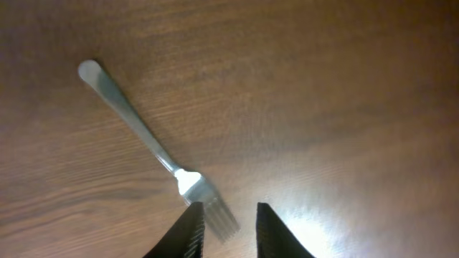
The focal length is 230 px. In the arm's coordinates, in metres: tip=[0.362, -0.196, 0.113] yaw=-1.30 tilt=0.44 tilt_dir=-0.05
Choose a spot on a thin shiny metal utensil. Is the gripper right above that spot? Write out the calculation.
Thin shiny metal utensil: pixel (196, 190)
Spot straight below the gripper: (209, 164)
Gap right in the picture ≈ -0.011 m
Gap up in the picture ≈ -0.023 m
Picture right, in the arm's axes = (cos(yaw), sin(yaw)) = (cos(-1.30), sin(-1.30)) = (0.267, -0.964)
Picture up, in the arm's axes = (-sin(yaw), cos(yaw)) = (0.964, 0.267)
Move = gap right · picture right + gap up · picture up = -0.011 · (0.267, -0.964) + (-0.023) · (0.964, 0.267) = (-0.025, 0.004) m
Goal = tip + move = (0.362, -0.196) + (-0.025, 0.004) = (0.337, -0.192) m
Length of the move = √((-0.025)² + 0.004²) = 0.025 m
Lined up (within 0.02 m)? 0.025 ≥ 0.02, so no
